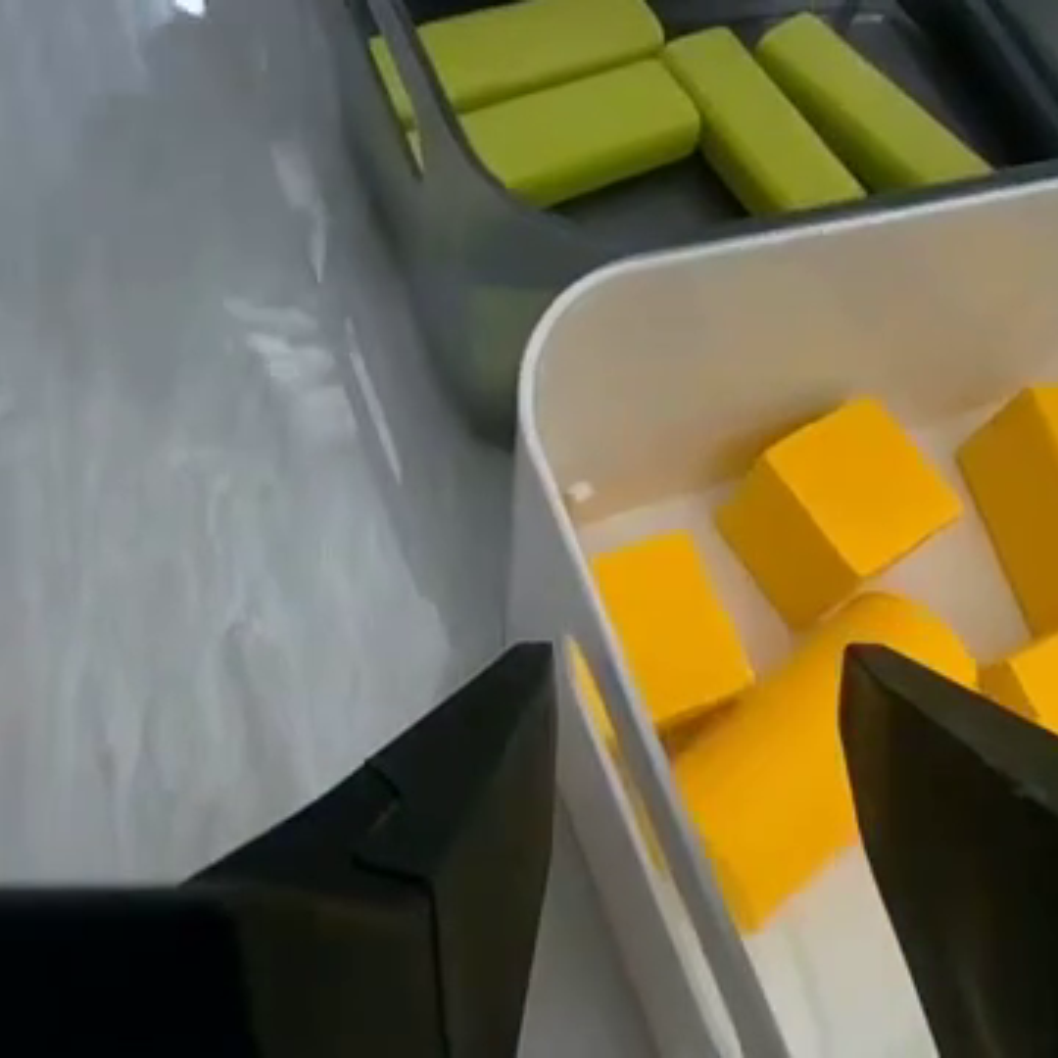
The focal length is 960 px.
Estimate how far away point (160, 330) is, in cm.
20.8
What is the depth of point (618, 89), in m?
0.24
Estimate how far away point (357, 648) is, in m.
0.19
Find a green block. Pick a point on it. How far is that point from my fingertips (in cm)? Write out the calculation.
Where the fingertips would meet: pixel (691, 698), depth ≈ 10.9 cm
Green block: pixel (771, 160), depth ≈ 23.8 cm
Forward = object depth − fingertip depth = 23.8 − 10.9 = 12.9 cm
Right of the fingertips ≈ 3.3 cm
Down from the fingertips ≈ -11.2 cm
Distance = √(forward² + right² + down²) = √(12.9² + 3.3² + (-11.2)²) = 17.4 cm
